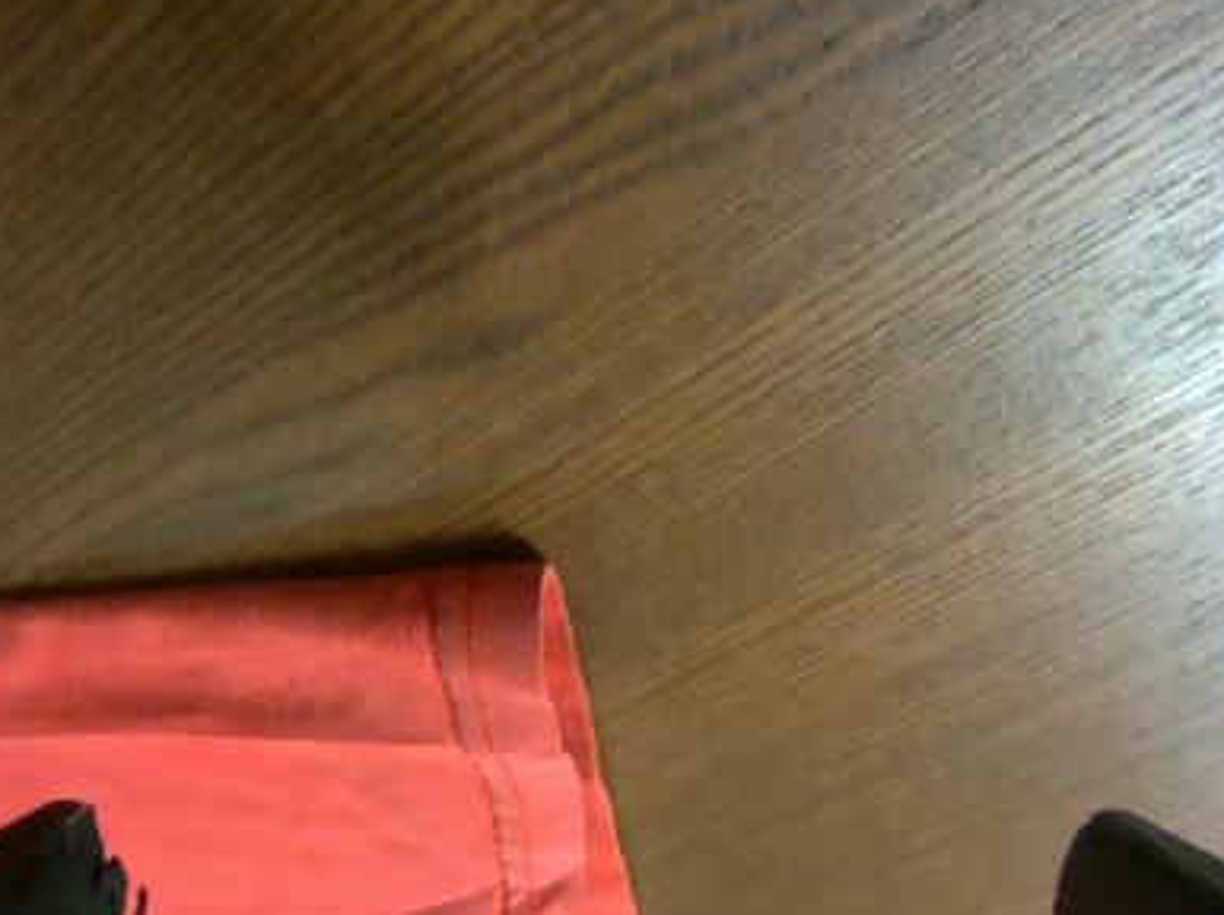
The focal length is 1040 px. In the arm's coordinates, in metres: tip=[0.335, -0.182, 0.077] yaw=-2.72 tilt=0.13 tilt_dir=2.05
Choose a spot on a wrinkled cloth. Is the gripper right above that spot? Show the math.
Wrinkled cloth: pixel (316, 735)
Where the gripper would land: (584, 417)
Offset right in the image ≈ -0.053 m
Offset up in the image ≈ -0.069 m
Image right, in the arm's axes = (cos(yaw), sin(yaw)) = (cos(-2.72), sin(-2.72)) = (-0.912, -0.409)
Image up, in the arm's axes = (-sin(yaw), cos(yaw)) = (0.409, -0.912)
Move = offset right × image right + offset up × image up = -0.053 × (-0.912, -0.409) + (-0.069) × (0.409, -0.912) = (0.020, 0.085) m
Goal = tip + move = (0.335, -0.182) + (0.020, 0.085) = (0.355, -0.097) m
Distance to move = √(0.020² + 0.085²) = 0.087 m
Lined up (within 0.02 m)? 0.087 ≥ 0.02, so no
